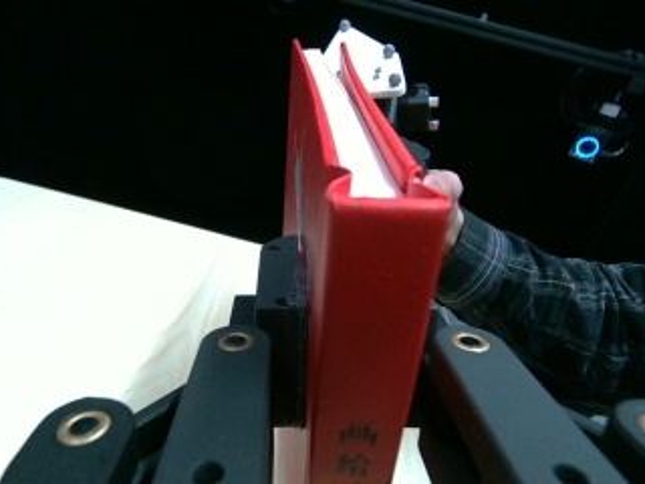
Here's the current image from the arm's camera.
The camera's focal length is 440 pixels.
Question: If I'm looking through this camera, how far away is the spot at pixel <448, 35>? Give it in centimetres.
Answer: 123.6 centimetres

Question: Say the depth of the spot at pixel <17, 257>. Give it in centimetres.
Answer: 42.8 centimetres

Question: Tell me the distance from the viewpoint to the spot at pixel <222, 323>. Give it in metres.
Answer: 0.426 metres

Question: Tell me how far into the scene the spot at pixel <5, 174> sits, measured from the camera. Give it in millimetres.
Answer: 1468 millimetres

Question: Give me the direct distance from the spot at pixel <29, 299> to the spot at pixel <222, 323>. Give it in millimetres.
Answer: 178 millimetres

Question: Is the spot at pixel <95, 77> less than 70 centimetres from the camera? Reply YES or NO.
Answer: NO

